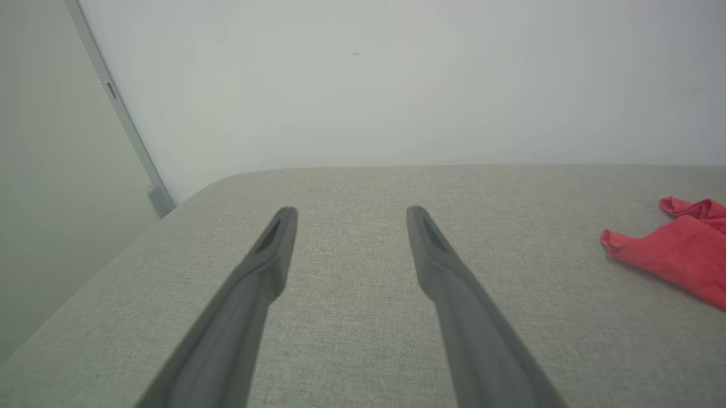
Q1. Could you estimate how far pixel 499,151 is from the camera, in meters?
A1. 0.615 m.

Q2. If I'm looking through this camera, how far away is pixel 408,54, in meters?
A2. 0.542 m.

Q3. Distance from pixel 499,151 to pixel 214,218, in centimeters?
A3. 57.6 cm.

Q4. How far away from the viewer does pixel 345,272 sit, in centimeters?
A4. 25.9 cm.

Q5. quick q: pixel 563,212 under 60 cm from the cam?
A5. Yes.

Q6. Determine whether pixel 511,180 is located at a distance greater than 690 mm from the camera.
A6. No.

